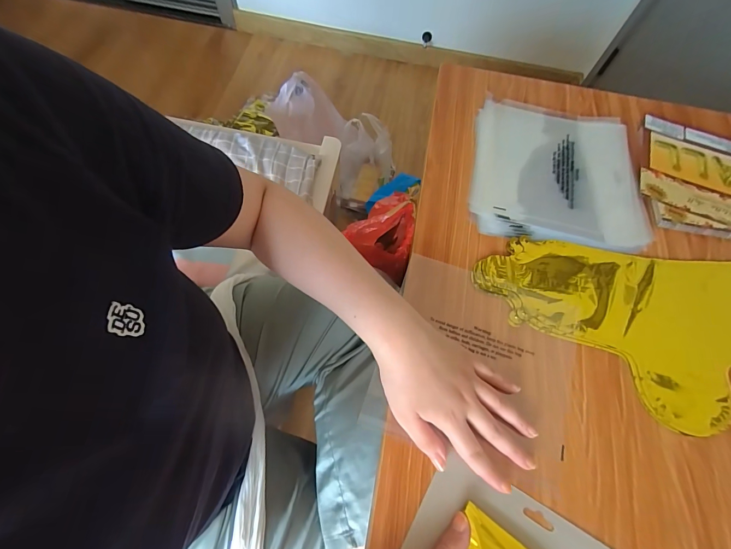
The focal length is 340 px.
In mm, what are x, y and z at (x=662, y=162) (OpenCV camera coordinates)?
(402, -152, 463)

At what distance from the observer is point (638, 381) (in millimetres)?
357

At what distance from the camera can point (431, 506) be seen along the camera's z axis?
304mm

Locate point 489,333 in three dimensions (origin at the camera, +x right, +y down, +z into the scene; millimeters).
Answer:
(134, 63, 369)

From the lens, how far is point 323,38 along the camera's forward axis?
1617mm

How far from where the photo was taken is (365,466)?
18.13 inches

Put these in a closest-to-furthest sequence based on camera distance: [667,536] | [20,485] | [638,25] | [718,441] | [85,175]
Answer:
[20,485], [85,175], [667,536], [718,441], [638,25]

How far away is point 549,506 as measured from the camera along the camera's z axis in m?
0.31

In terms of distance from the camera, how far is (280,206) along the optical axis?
0.37 metres

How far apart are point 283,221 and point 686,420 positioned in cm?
45.6

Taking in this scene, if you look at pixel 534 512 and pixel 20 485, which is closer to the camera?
pixel 20 485

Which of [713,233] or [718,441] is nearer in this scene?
[718,441]

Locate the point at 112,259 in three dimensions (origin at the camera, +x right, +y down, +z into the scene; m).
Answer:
(-0.154, -0.009, 0.209)

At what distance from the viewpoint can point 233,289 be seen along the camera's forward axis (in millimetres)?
579

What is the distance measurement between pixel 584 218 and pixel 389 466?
0.37 metres

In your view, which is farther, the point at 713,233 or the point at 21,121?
the point at 713,233

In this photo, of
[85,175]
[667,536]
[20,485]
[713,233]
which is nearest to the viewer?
[20,485]

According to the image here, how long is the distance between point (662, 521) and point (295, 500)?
41.3 centimetres

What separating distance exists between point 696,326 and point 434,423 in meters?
0.33

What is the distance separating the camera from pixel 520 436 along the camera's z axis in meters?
0.33

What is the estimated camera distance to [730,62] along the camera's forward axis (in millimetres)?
1115

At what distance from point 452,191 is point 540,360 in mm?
227

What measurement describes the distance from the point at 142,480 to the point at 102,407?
6.5 centimetres
